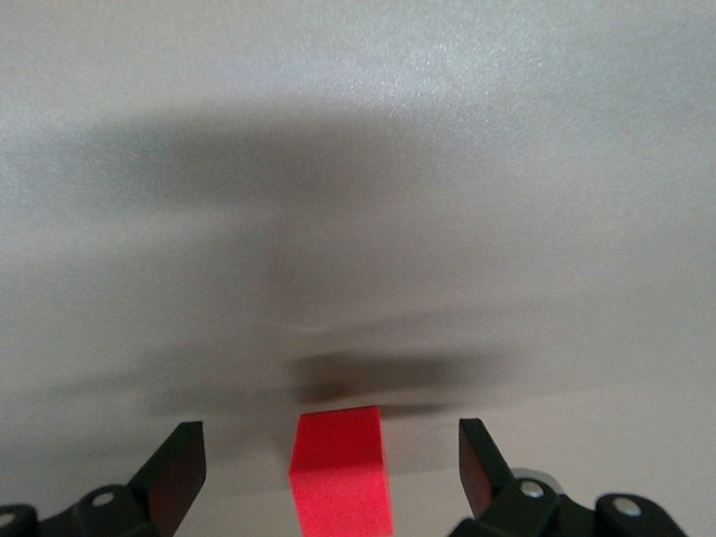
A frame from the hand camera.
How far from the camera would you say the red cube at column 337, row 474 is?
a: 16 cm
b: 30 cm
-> a: 16 cm
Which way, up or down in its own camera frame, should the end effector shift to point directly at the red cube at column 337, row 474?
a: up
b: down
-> b: down
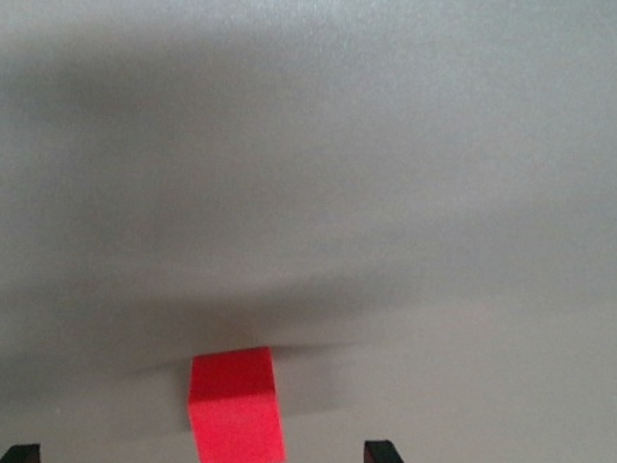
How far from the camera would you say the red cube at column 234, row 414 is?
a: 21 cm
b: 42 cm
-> a: 21 cm
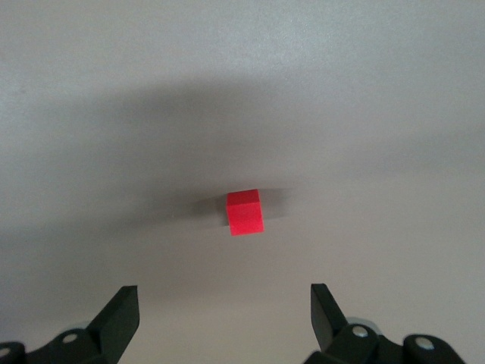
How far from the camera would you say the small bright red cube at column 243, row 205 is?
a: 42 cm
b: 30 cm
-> b: 30 cm
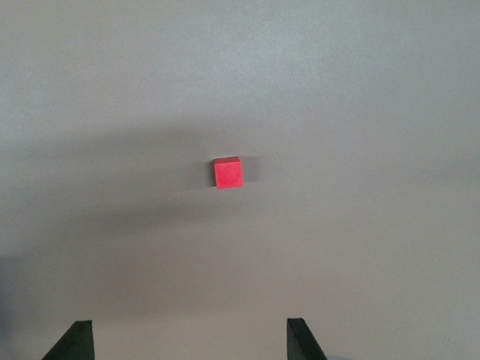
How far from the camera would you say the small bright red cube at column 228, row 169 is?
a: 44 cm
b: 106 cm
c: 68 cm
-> a: 44 cm
